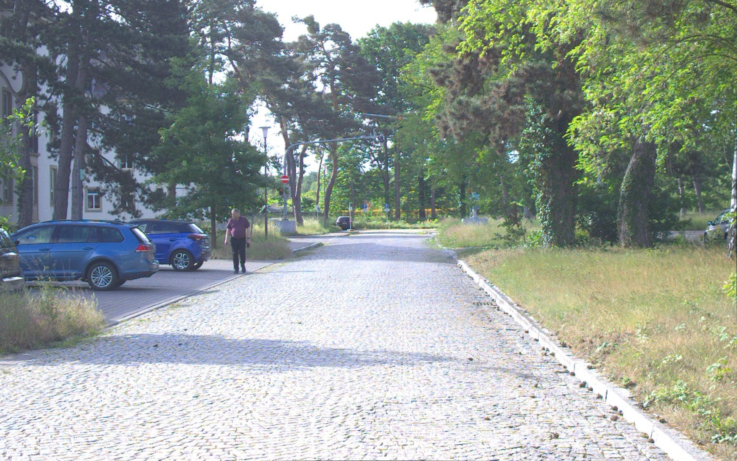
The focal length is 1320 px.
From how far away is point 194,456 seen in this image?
8370 millimetres

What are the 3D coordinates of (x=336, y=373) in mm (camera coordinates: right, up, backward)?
(-275, -1392, -12439)

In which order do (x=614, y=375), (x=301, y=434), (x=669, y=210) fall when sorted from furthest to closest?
(x=669, y=210), (x=614, y=375), (x=301, y=434)

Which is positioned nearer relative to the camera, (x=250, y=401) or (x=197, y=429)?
(x=197, y=429)

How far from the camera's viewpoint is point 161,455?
8269mm

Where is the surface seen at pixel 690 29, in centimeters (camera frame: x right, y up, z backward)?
(415, 250, -1681)

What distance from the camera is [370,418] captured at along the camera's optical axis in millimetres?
9775

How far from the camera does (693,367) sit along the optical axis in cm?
1090

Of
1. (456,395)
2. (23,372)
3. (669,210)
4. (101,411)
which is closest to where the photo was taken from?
(101,411)

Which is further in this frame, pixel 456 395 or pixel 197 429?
pixel 456 395

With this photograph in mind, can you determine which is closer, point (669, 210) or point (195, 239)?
point (195, 239)

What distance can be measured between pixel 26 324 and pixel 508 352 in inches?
227

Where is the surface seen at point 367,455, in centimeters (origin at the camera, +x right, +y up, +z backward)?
(1, -142, -823)

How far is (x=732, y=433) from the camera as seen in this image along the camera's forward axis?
8231 mm

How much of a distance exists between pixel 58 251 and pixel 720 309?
15930 mm

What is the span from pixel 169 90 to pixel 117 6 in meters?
8.96

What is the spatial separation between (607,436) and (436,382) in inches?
118

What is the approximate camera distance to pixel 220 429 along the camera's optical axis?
9328mm

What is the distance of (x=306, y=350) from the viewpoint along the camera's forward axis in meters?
14.8

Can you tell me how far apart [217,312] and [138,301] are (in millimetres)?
3826

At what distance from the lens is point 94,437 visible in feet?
29.5

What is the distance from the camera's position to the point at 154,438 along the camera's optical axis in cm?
893

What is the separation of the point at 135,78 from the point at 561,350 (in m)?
44.0
